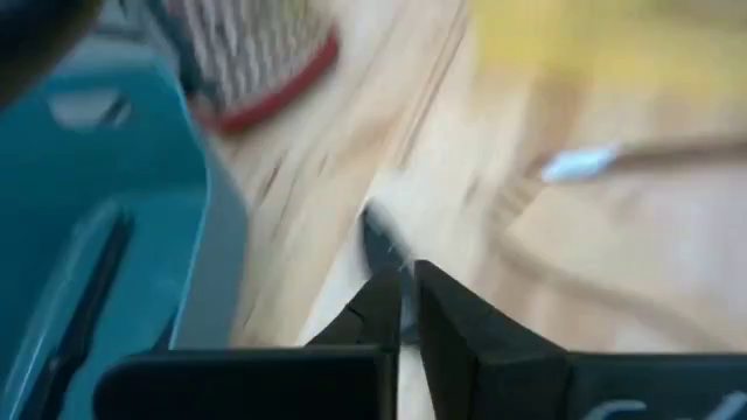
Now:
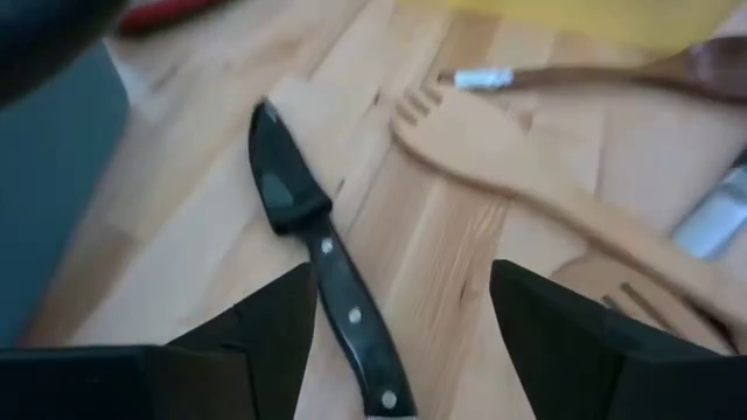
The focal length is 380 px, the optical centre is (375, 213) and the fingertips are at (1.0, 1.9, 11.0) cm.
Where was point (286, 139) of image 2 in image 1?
[394, 242]
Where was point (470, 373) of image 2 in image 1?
out of view
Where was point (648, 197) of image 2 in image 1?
out of view
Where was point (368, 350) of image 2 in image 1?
out of view
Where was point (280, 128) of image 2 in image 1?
[388, 237]
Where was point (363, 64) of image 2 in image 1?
[452, 151]
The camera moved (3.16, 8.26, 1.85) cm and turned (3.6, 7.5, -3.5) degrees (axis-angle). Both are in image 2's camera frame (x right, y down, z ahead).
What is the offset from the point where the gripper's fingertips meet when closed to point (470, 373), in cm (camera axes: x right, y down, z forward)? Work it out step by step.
Same point in image 1: out of view, so can't triangulate
Depth ≈ 16.7 cm
Right of the camera = (x - centre x) * depth / focal length = (470 - 375) * 16.7 / 380 = 4.2 cm
Down from the camera = (y - centre y) * depth / focal length = (373 - 213) * 16.7 / 380 = 7.0 cm
Offset = (right, down, depth) - fingertips = (4.2, 7.0, 16.7) - (1.0, 1.9, 11.0) = (3.2, 5.1, 5.7) cm
Would closing now pinch that exact spot? no
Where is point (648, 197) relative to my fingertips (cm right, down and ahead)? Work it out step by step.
Same point in image 1: out of view, so can't triangulate
Depth ≈ 21.4 cm
Right of the camera ≈ 15.6 cm
Down from the camera ≈ -0.9 cm
Offset = (right, down, depth) - fingertips = (15.6, -0.9, 21.4) - (1.0, 1.9, 11.0) = (14.6, -2.8, 10.4) cm
Would closing now pinch that exact spot? no
